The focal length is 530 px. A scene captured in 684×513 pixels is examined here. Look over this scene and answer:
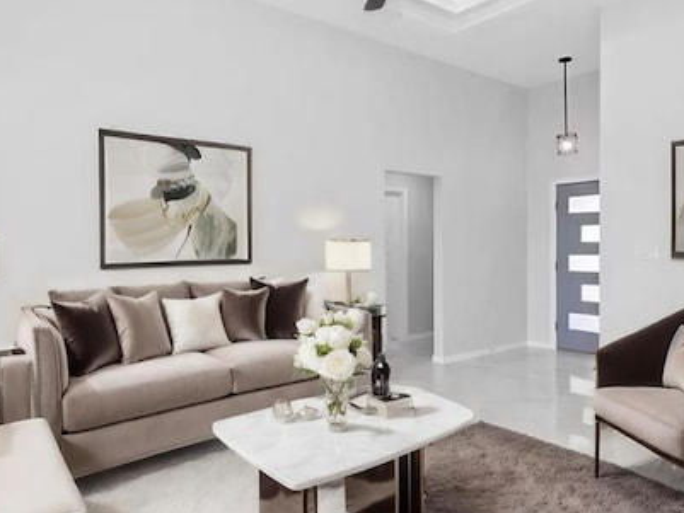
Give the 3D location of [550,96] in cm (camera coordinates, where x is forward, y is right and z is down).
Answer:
(599, 229, -179)

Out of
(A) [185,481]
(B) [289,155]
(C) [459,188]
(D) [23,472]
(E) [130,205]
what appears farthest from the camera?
(C) [459,188]

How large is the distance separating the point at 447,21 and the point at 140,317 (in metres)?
3.38

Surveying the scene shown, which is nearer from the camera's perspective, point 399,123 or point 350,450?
point 350,450

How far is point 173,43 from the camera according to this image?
11.9 ft

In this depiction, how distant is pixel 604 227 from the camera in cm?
414

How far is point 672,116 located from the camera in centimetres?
377

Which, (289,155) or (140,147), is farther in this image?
(289,155)

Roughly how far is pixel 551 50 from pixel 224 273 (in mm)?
3591

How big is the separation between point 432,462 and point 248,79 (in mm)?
2978

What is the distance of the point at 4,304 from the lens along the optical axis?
9.93ft

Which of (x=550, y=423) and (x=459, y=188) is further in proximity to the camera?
(x=459, y=188)

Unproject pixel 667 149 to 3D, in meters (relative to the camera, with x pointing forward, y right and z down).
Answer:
(3.81, 2.24, -0.75)

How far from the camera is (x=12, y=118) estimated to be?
9.86 ft

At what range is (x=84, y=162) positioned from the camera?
328 centimetres

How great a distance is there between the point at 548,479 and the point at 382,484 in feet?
3.32

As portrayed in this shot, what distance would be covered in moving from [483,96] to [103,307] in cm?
452

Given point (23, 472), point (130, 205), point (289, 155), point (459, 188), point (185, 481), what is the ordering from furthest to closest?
point (459, 188), point (289, 155), point (130, 205), point (185, 481), point (23, 472)

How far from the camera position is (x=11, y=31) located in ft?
9.76

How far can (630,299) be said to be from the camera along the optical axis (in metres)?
4.02

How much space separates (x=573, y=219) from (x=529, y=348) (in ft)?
4.92

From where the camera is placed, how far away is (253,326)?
11.9 feet

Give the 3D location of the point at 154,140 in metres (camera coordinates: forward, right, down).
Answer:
(3.56, -1.30, -0.80)
